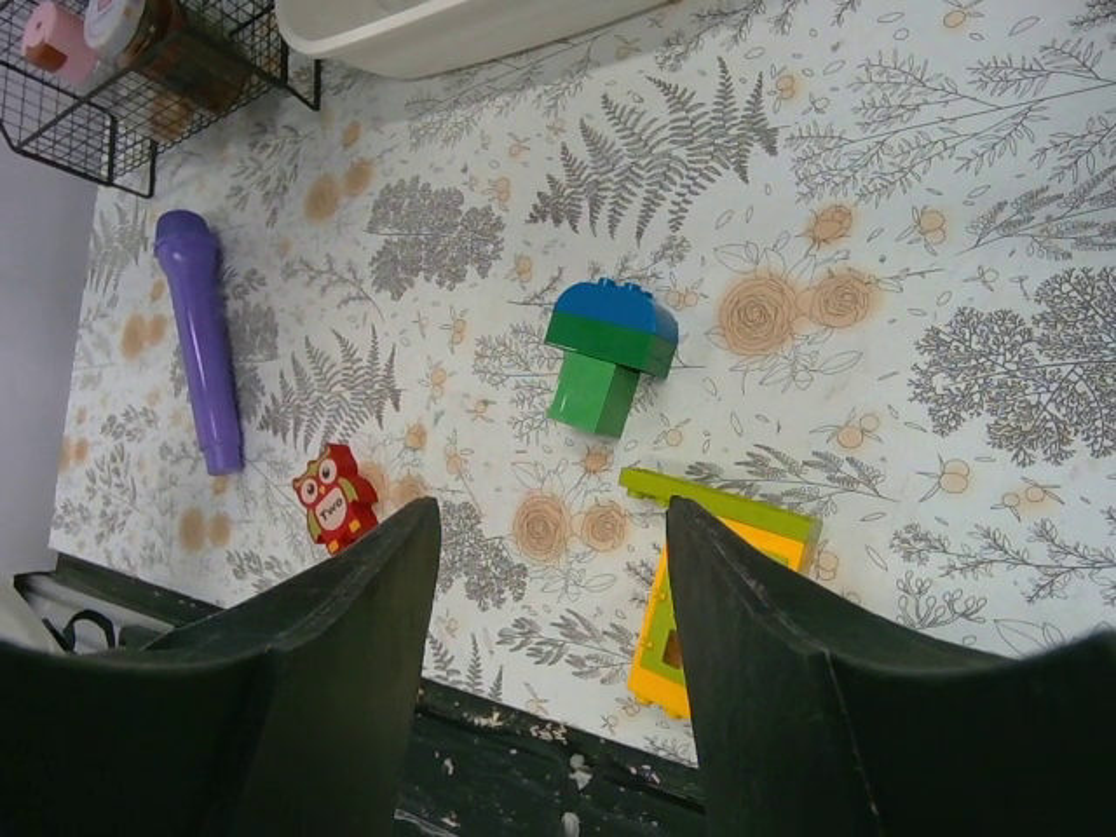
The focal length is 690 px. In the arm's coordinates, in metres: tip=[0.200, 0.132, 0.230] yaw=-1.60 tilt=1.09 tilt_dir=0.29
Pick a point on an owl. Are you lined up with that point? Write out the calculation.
Owl: at (339, 497)
Where the gripper would land, going straight down: (774, 514)
Offset right in the image ~ -0.296 m
Offset up in the image ~ 0.010 m
Image right, in the arm's axes = (cos(yaw), sin(yaw)) = (cos(-1.60), sin(-1.60)) = (-0.029, -1.000)
Image up, in the arm's axes = (-sin(yaw), cos(yaw)) = (1.000, -0.029)
Move = offset right * image right + offset up * image up = -0.296 * (-0.029, -1.000) + 0.010 * (1.000, -0.029) = (0.019, 0.296) m
Goal = tip + move = (0.200, 0.132) + (0.019, 0.296) = (0.219, 0.428) m
Distance to move = sqrt(0.019**2 + 0.296**2) = 0.297 m
Lined up (within 0.02 m)? 0.297 >= 0.02, so no
